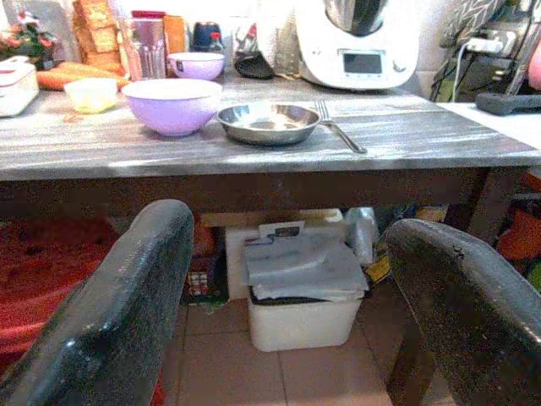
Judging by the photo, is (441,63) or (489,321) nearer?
(489,321)

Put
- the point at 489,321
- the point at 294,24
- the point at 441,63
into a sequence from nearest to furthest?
the point at 489,321 < the point at 294,24 < the point at 441,63

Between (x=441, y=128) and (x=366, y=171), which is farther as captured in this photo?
(x=441, y=128)

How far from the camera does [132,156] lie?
0.440 m

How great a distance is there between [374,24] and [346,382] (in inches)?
36.05

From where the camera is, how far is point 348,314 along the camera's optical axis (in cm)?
94.8

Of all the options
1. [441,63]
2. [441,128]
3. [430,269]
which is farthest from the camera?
[441,63]

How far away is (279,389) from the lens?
0.905 metres

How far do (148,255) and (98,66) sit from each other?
0.963 m

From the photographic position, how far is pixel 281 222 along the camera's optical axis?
1.039 meters

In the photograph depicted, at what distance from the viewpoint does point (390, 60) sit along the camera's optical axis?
800 millimetres

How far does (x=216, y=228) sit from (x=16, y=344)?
584 mm

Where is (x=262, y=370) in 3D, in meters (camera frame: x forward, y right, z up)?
(0.948, -0.033, -0.470)

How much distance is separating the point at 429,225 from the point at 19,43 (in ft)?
3.171

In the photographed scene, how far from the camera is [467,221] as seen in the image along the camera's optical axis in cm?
56.9

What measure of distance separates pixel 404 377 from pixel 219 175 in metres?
0.701

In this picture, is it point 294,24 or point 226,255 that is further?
point 226,255

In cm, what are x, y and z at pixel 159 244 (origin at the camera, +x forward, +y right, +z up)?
(7.5, -2.5, -0.9)

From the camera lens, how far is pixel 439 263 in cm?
8.0

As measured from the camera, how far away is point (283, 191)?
48.0 centimetres

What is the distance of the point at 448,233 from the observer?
8.4cm

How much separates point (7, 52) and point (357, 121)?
78.3 cm

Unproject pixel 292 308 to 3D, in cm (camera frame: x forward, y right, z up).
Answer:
(91.4, 5.0, -28.5)
